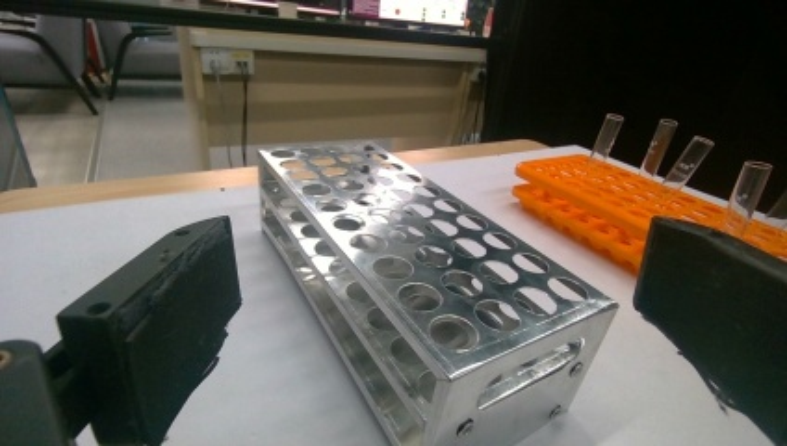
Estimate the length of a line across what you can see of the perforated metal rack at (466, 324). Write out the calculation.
Real size ≈ 25.1 cm
Opposite edges: (261, 212), (562, 411)
Apparent size = √((562 - 261)² + (411 - 212)²) = 361 px
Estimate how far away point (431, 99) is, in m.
1.901
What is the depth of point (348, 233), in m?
0.214
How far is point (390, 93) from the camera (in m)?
1.788
